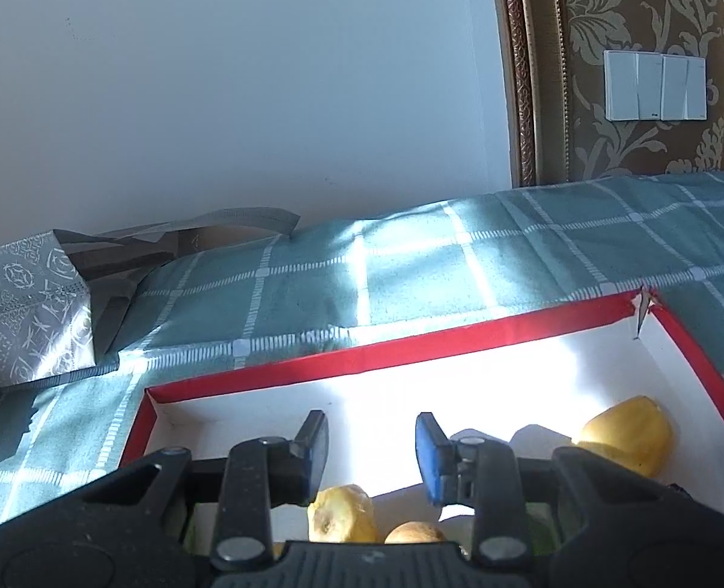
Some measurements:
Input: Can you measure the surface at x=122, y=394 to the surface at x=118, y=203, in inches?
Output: 15.3 in
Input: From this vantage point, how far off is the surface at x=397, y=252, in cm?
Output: 38.1 cm
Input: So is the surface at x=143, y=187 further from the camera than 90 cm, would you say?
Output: no
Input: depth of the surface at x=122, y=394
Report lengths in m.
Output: 0.293 m
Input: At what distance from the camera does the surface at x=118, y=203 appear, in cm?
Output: 57.3 cm
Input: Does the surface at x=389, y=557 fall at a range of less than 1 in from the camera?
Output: no
